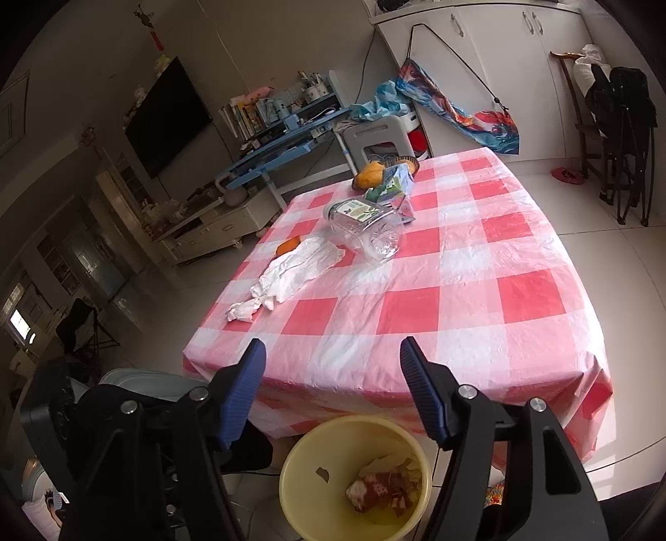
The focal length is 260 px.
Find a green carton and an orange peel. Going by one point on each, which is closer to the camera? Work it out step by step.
Green carton: pixel (391, 186), depth ≈ 32.1 cm
Orange peel: pixel (289, 246), depth ≈ 41.7 cm
Comparison: 32.1 < 41.7
Closer: green carton
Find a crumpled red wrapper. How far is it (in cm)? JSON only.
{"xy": [374, 489], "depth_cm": 38.3}
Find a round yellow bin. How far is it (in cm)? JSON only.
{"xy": [291, 483], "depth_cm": 29.8}
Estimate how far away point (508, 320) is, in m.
0.166
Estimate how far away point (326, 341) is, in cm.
24.5
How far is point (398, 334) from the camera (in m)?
0.212
